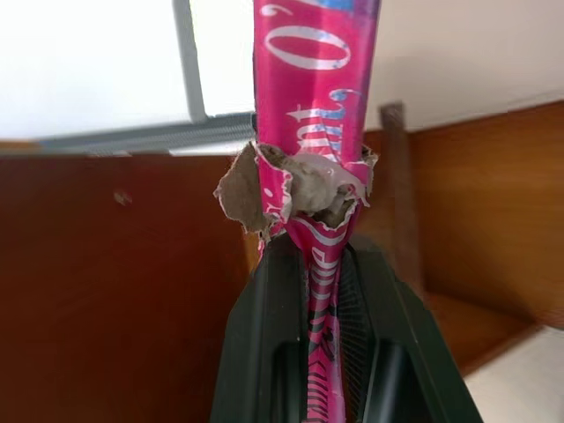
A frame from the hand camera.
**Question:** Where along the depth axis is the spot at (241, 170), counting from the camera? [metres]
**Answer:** 0.086 metres

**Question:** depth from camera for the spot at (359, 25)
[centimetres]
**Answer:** 6.1 centimetres

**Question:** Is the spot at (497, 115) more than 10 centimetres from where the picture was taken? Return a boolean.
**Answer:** true

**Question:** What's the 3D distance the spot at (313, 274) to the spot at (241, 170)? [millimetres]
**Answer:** 31 millimetres

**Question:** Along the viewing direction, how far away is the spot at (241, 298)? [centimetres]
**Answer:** 6.8 centimetres

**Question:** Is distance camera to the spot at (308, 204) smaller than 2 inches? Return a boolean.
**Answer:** false

